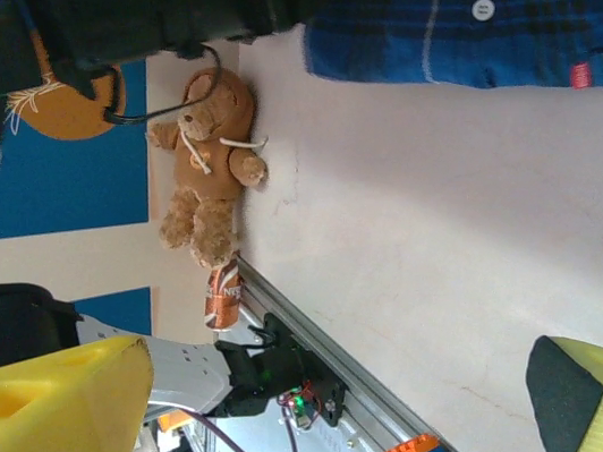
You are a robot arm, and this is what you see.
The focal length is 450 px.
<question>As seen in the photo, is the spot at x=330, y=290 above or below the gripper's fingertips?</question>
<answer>above</answer>
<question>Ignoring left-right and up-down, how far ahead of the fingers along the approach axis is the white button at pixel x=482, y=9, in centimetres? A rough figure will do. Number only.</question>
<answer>23</answer>
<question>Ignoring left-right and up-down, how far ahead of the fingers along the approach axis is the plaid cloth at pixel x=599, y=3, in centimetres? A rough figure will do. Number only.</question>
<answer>20</answer>
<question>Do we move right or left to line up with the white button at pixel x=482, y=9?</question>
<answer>right</answer>
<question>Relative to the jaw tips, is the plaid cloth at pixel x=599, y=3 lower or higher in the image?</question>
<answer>higher</answer>
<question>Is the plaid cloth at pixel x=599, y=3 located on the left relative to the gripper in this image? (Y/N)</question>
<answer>N</answer>
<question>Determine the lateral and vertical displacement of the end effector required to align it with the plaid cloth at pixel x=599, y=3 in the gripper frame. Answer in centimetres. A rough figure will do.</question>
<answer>right 14 and up 6</answer>
